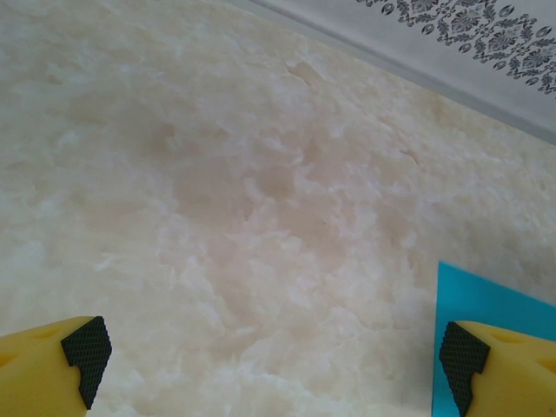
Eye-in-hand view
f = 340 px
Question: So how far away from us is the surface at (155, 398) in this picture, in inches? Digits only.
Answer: 9.3

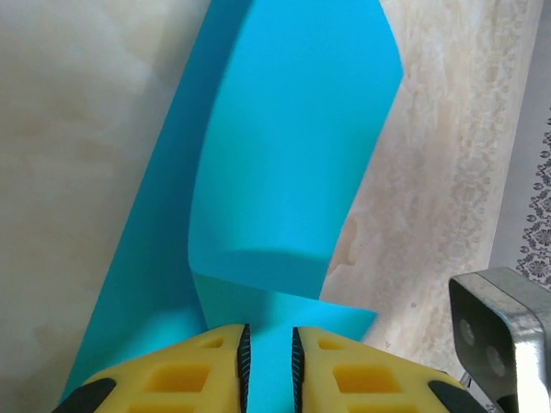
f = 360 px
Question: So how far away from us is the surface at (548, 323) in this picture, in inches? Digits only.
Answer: 4.3

